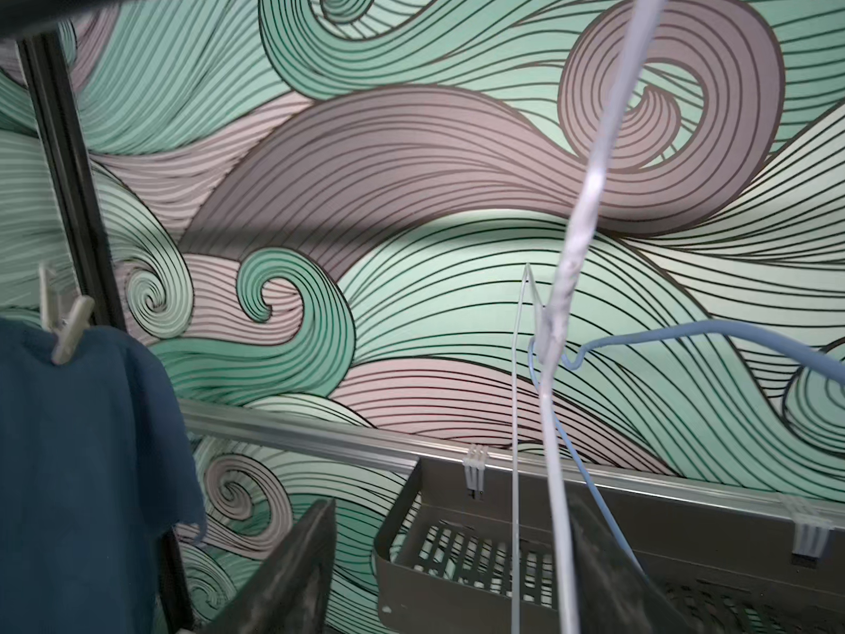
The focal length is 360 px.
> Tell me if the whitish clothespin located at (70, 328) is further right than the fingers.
no
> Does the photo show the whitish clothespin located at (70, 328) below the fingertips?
no
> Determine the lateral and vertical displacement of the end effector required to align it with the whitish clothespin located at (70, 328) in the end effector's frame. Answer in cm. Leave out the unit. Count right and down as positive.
-32.1, 6.1
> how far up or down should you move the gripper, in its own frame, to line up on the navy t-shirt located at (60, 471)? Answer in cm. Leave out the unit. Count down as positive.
15.7
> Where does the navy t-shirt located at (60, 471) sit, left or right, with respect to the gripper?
left
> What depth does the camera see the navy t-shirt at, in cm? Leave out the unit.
30.0
